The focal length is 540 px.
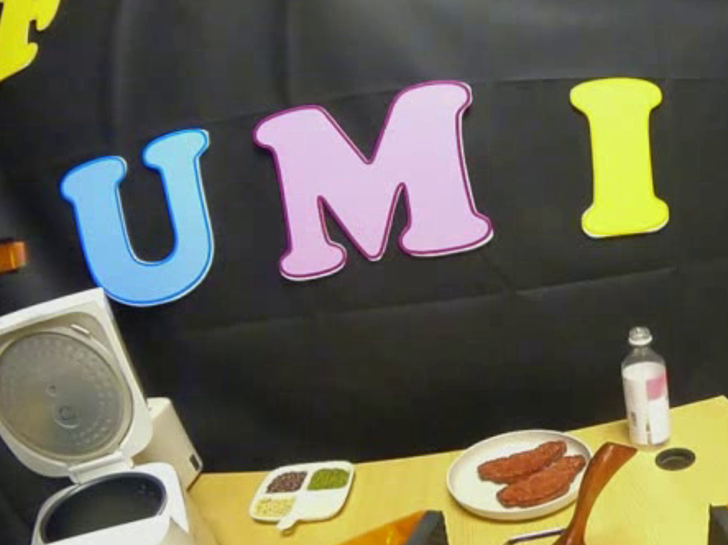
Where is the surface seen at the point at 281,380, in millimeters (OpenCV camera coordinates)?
(-156, 210, 928)

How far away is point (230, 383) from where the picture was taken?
0.941 meters

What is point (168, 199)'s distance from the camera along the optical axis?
89.4 centimetres

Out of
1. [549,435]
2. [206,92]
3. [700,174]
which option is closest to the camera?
[549,435]

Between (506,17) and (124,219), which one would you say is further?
(124,219)

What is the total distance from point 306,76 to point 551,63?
1.352 ft

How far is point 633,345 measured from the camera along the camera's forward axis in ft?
1.961

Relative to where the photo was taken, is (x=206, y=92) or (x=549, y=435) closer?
(x=549, y=435)

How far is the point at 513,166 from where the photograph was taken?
81.4 centimetres

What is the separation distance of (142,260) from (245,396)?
33.2cm

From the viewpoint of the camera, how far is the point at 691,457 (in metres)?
0.539

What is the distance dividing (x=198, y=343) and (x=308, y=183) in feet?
1.237

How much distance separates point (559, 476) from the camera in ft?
1.924

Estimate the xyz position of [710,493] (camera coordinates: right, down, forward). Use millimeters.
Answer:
(369, 294, 454)

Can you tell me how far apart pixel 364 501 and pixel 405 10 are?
870 mm

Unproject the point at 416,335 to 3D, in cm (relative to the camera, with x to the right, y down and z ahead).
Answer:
(8.6, 11.9, 87.8)

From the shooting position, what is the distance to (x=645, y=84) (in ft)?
2.506

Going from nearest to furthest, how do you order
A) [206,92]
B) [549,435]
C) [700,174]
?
[549,435] → [700,174] → [206,92]

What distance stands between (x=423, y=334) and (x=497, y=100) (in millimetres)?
453

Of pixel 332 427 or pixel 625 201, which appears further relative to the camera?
pixel 332 427

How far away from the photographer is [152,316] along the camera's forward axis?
931 mm

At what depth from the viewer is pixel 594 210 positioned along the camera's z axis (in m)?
0.803

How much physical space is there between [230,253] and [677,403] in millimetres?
864
